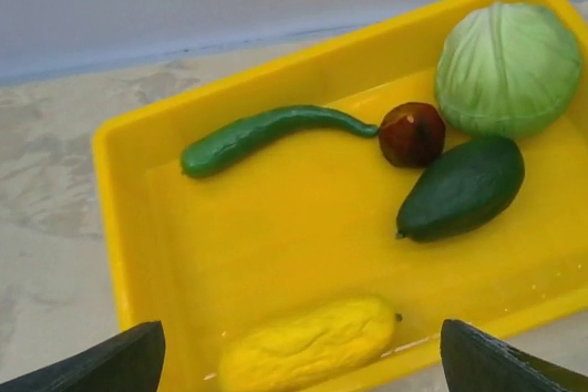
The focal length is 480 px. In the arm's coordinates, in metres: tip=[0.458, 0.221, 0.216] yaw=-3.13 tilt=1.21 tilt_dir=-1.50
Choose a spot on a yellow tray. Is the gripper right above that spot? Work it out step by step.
Yellow tray: at (121, 229)
Spot straight below the gripper: (338, 388)
Gap right in the picture ≈ -0.147 m
Gap up in the picture ≈ 0.109 m
Picture right, in the arm's axes = (cos(yaw), sin(yaw)) = (cos(-3.13), sin(-3.13)) = (-1.000, -0.012)
Picture up, in the arm's axes = (-sin(yaw), cos(yaw)) = (0.012, -1.000)
Move = gap right · picture right + gap up · picture up = -0.147 · (-1.000, -0.012) + 0.109 · (0.012, -1.000) = (0.148, -0.107) m
Goal = tip + move = (0.458, 0.221) + (0.148, -0.107) = (0.606, 0.114) m
Length of the move = √(0.148² + (-0.107)²) = 0.183 m
Lined up (within 0.02 m)? 0.183 ≥ 0.02, so no
